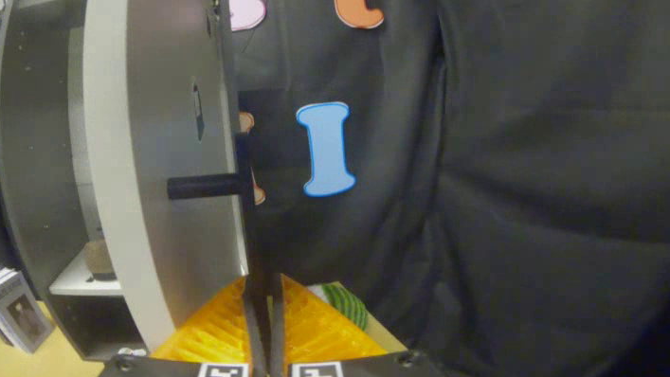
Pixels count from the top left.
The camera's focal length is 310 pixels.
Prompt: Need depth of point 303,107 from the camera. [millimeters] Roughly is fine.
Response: 791 mm

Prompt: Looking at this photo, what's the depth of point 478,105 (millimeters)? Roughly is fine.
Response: 776 mm

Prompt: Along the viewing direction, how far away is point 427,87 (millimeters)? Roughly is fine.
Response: 842 mm

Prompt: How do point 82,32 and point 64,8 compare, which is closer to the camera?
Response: point 64,8

